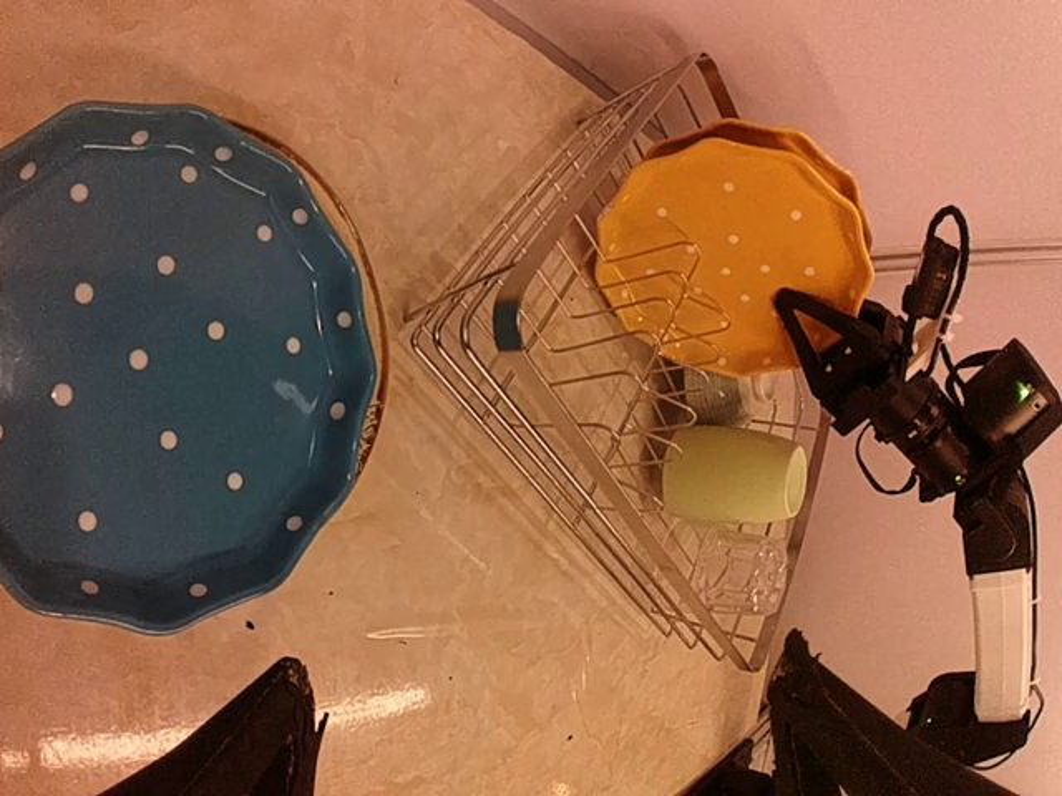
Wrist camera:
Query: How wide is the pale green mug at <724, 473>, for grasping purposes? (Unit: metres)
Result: 0.072 m.
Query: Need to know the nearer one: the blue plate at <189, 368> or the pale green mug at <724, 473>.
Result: The blue plate.
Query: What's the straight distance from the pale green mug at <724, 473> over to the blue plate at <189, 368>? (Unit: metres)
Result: 0.364 m.
